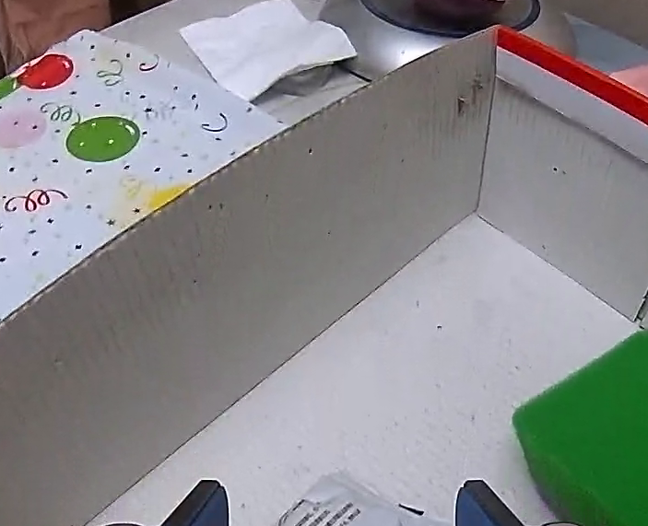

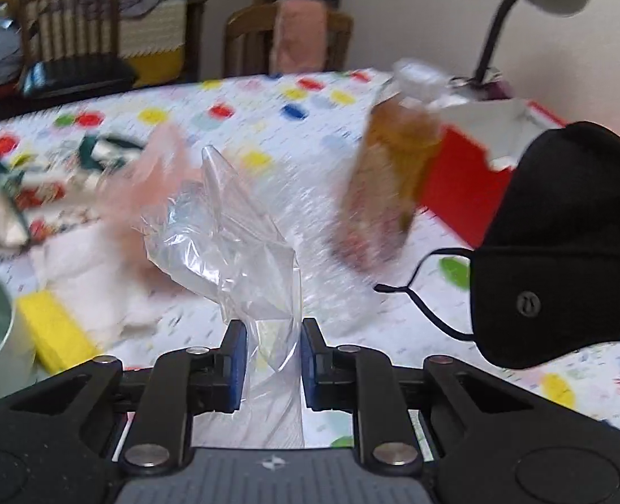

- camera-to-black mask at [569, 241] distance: 7.1 inches
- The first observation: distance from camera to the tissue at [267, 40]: 18.6 inches
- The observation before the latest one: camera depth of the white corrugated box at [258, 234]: 9.4 inches
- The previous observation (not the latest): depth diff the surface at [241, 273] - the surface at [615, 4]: -11.6 inches
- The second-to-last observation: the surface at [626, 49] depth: 19.0 inches
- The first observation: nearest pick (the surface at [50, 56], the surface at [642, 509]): the surface at [642, 509]
